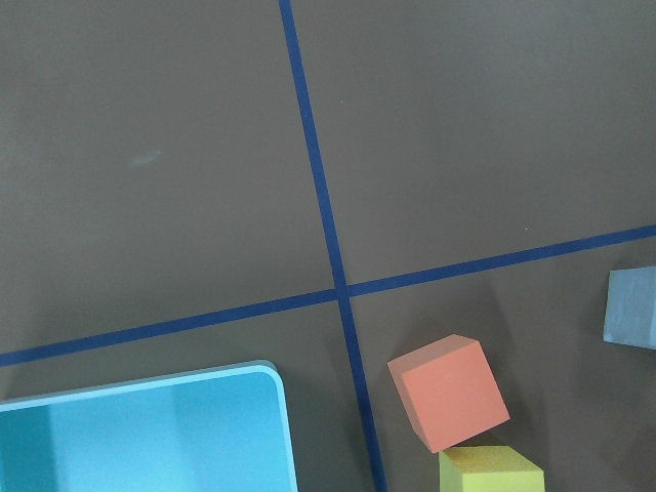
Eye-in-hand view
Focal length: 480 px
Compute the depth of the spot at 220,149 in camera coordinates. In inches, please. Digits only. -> 16.0
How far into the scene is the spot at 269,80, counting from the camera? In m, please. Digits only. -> 0.415
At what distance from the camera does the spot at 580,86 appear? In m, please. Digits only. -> 0.432
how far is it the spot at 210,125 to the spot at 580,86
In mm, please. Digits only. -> 334
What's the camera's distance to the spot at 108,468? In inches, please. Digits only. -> 14.9
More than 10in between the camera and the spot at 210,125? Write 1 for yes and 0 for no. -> 1
